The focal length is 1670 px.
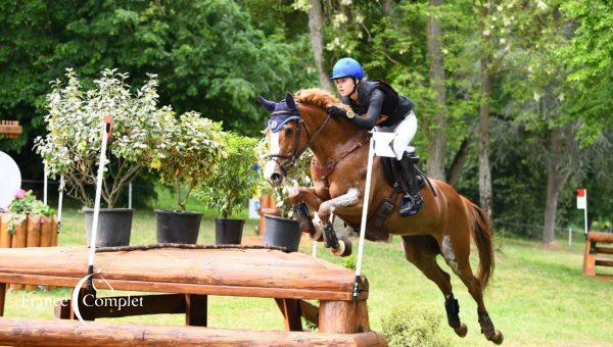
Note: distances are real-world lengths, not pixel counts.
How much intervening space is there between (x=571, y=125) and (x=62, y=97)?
38689 mm

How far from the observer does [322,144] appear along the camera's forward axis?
40.3 ft

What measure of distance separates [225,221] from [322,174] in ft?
10.8

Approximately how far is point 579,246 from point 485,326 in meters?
47.7

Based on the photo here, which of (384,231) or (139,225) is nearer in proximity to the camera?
(384,231)

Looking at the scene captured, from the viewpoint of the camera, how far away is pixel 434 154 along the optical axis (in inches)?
1542

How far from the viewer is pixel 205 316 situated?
47.6ft

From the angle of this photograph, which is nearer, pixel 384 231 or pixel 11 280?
pixel 11 280

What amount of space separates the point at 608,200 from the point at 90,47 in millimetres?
30449

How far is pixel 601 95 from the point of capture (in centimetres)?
3195

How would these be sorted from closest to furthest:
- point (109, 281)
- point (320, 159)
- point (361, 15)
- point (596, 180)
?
point (109, 281)
point (320, 159)
point (361, 15)
point (596, 180)

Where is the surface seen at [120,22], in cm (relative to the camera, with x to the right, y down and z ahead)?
(-474, -383, 4256)

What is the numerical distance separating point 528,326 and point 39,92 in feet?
81.5

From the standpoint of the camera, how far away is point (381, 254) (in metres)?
36.9

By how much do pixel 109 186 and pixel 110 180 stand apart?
12.1 inches

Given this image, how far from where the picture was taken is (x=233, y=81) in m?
42.6

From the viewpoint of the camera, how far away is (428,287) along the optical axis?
28.4 m

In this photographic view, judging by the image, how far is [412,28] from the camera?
136 feet

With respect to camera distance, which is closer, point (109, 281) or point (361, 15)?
point (109, 281)

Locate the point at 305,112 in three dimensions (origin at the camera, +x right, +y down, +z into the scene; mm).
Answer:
(-4, -440, 12102)

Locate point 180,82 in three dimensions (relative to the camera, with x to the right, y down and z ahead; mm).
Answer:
(-3370, -2443, 44687)

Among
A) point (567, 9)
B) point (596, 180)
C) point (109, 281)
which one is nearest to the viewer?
point (109, 281)

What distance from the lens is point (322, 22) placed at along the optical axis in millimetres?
37406
